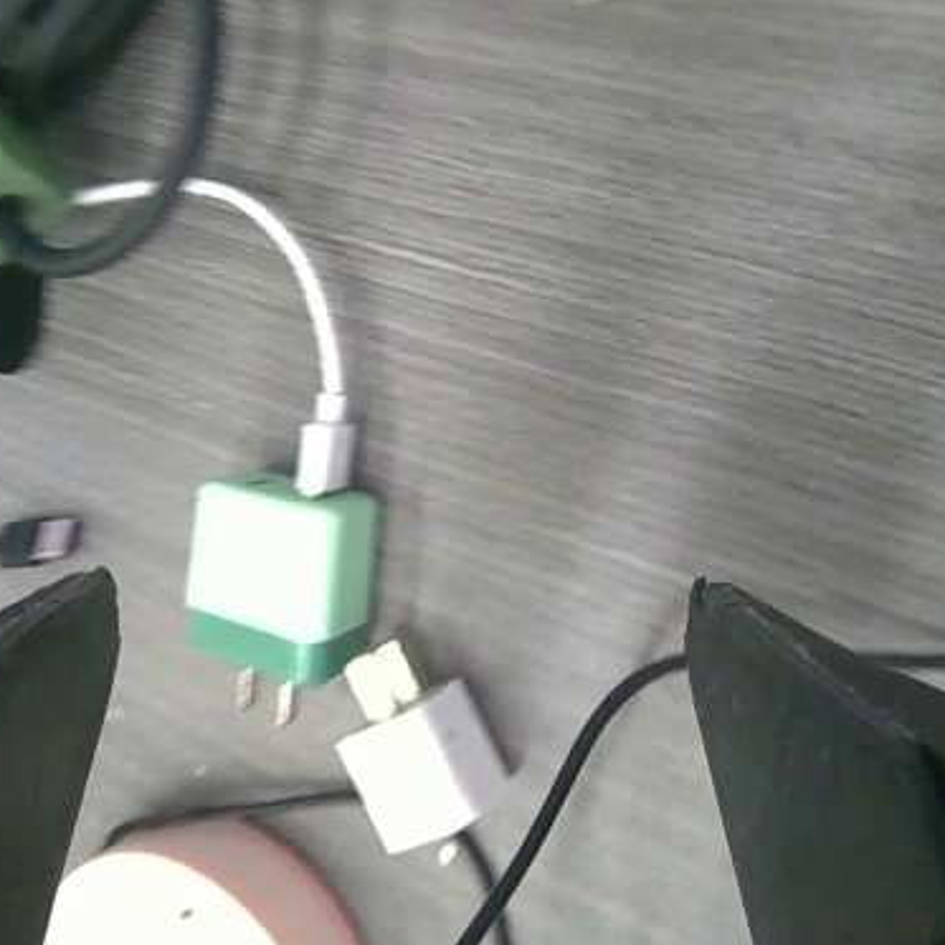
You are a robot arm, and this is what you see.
1. Judging by the photo, is the small green adapter at (x=282, y=558) more to the left or more to the right than the white plug at (x=426, y=766)?
left
2. Is the white plug at (x=426, y=766) skinnier than 2 centimetres?
Nope
3. Is the small green adapter at (x=282, y=558) more than 8.2 centimetres wide?
Nope
4. If someone slid the small green adapter at (x=282, y=558) over to the white plug at (x=426, y=766), would it travel up or down in the frame?
down
